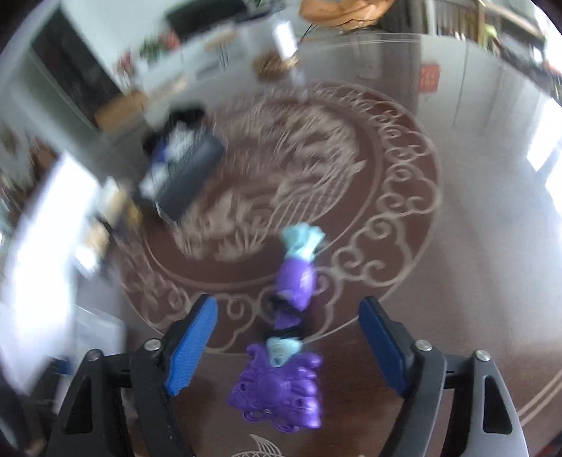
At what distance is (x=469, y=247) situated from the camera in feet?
0.410

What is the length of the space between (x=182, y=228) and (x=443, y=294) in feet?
0.743

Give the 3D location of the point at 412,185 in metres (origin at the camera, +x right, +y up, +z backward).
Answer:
(0.107, 0.036, -0.162)

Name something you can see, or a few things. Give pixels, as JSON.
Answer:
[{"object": "purple toy wand", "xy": [282, 377]}]

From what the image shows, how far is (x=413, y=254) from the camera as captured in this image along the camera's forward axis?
0.137 meters

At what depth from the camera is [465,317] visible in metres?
0.106

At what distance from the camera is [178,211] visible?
202 mm

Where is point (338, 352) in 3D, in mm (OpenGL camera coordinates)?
(36, -77, -124)

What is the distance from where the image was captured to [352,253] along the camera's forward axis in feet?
0.498

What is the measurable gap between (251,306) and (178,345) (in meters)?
0.086

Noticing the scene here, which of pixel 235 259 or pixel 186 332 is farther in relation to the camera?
pixel 235 259

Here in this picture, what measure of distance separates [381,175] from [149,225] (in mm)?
243

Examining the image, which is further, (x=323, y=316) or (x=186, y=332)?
(x=323, y=316)

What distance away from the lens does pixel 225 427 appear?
0.373 feet

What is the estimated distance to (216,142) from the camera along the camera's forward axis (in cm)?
23.5

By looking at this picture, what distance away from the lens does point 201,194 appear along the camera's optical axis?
0.224m

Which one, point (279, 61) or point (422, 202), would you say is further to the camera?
point (279, 61)

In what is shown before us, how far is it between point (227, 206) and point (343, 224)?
0.105 meters
